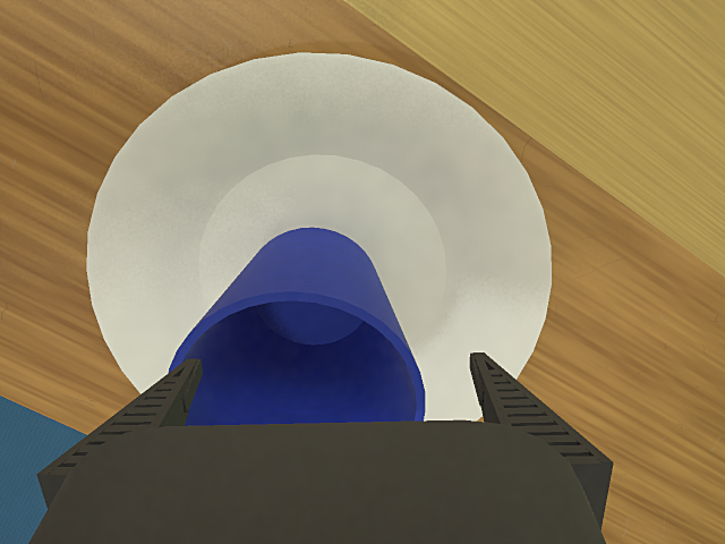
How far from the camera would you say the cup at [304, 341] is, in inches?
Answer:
Around 11.5 inches
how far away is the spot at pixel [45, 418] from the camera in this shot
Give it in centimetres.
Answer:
Around 136.8 centimetres
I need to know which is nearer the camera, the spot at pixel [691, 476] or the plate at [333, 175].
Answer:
The plate at [333, 175]
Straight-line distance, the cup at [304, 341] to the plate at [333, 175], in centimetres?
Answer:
Around 7.7 centimetres
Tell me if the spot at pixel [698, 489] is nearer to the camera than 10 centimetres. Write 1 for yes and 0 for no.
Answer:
0
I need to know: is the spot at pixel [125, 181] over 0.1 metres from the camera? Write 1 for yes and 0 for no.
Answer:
1
